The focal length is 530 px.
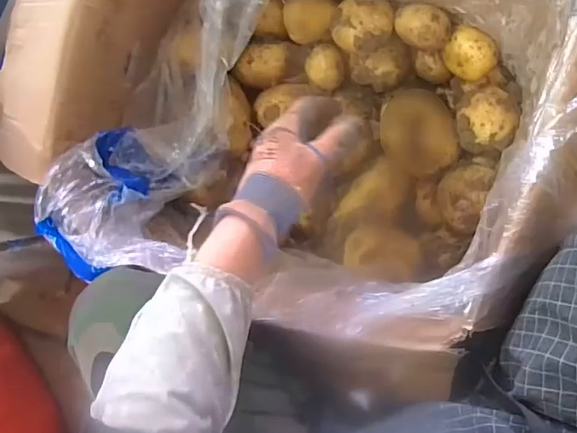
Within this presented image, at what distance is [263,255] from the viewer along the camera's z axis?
1.276 feet

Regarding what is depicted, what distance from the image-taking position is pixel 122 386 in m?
0.344

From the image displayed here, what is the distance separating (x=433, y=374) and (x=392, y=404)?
5.1cm

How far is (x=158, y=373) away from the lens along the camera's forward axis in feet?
1.125

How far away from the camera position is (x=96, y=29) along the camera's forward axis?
1.702 ft

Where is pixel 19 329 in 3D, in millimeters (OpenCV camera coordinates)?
(-551, 222, 943)

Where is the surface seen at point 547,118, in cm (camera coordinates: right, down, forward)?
(20.7, -8.0, 38.3)

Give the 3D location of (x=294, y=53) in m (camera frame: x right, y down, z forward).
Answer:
(0.003, -0.210, 0.658)

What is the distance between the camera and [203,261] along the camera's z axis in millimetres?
377

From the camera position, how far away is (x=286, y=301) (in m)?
0.472

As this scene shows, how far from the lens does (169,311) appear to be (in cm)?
36.7

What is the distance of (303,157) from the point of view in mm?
393

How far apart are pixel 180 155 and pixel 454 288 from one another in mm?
335

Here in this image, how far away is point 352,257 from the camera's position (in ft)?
1.881
